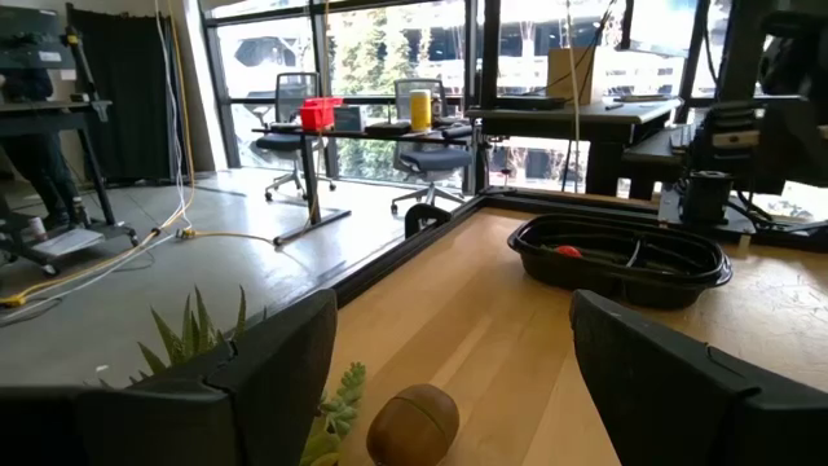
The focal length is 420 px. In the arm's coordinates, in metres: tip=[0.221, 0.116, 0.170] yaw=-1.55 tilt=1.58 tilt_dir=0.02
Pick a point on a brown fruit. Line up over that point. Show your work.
Brown fruit: pixel (412, 432)
Where the gripper would land: below the picture
Offset right in the picture ≈ -0.016 m
Offset up in the picture ≈ 0.104 m
Picture right, in the arm's axes = (cos(yaw), sin(yaw)) = (cos(-1.55), sin(-1.55)) = (0.021, -1.000)
Picture up, in the arm's axes = (-sin(yaw), cos(yaw)) = (1.000, 0.021)
Move = offset right · picture right + offset up · picture up = -0.016 · (0.021, -1.000) + 0.104 · (1.000, 0.021) = (0.104, 0.018) m
Target = tip + move = (0.221, 0.116) + (0.104, 0.018) = (0.325, 0.134) m
Distance to move = √(0.104² + 0.018²) = 0.106 m
Already lined up (within 0.02 m)? 0.106 ≥ 0.02, so no
